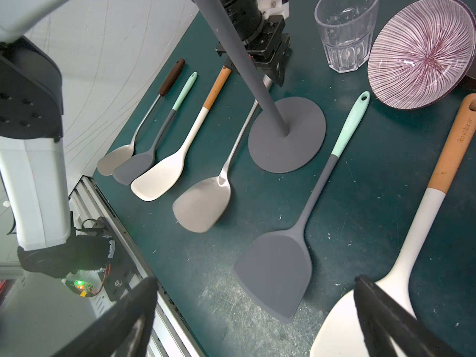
Measured from the camera, the metal spatula located at (x=199, y=206) is 37.7 cm away.
Taken left-right from the claw, the metal spatula located at (x=199, y=206) is located 10.3 cm left.
